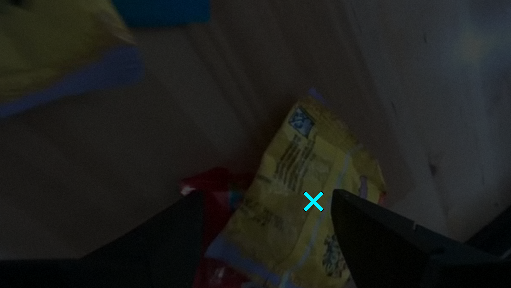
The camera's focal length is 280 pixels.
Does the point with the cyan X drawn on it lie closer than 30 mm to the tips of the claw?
yes
